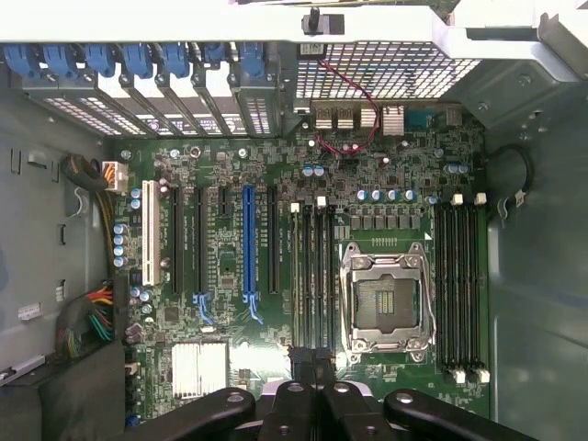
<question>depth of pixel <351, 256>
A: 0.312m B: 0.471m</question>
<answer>A</answer>
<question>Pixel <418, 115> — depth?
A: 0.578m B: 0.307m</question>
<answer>B</answer>
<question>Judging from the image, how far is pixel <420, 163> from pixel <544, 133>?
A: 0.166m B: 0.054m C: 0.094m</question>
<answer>C</answer>
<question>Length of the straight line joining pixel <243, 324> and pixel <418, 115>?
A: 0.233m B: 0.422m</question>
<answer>A</answer>
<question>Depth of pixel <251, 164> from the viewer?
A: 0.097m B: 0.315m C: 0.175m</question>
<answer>B</answer>
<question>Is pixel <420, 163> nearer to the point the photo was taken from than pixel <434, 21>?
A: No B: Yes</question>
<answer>A</answer>
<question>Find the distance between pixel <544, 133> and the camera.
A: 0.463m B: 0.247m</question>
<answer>B</answer>
